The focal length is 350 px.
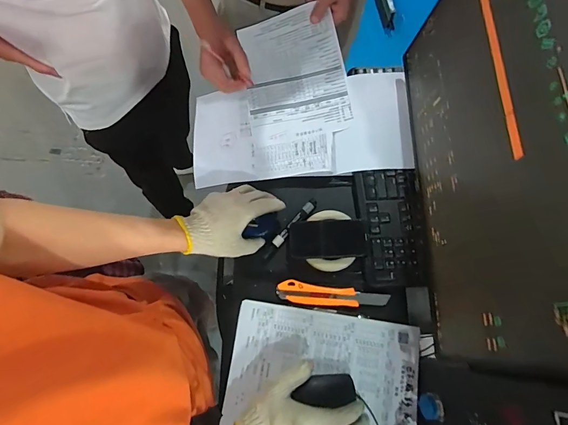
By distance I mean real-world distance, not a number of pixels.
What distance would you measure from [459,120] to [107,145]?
87.4 centimetres

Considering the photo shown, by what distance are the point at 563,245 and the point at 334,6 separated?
0.59 m

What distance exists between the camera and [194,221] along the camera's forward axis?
558 mm

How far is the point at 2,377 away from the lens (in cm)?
24.1

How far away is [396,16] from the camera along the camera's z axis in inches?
75.16

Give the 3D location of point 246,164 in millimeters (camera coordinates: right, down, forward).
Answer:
(-73, -93, 682)

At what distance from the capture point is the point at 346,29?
93.8cm

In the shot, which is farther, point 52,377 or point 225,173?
point 225,173

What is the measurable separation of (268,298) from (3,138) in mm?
1654

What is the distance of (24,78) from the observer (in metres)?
1.66

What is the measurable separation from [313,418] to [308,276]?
0.694 feet

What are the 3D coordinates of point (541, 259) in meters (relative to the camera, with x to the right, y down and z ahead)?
(0.398, 0.073, 0.538)

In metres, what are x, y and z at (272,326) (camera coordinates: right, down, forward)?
(-0.019, 0.189, 0.581)

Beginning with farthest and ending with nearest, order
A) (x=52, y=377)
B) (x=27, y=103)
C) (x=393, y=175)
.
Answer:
(x=27, y=103) > (x=393, y=175) > (x=52, y=377)

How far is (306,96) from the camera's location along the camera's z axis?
0.71 m

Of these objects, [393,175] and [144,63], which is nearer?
[393,175]

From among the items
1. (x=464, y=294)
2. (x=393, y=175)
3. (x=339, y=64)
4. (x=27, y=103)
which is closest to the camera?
(x=464, y=294)

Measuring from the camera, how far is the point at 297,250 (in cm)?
60.0

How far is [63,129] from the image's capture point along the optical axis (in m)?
1.63

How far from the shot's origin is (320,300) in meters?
0.59

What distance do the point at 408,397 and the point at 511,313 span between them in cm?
19.9

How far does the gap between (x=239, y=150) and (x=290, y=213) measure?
6.55 inches

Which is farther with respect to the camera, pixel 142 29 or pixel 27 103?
pixel 27 103
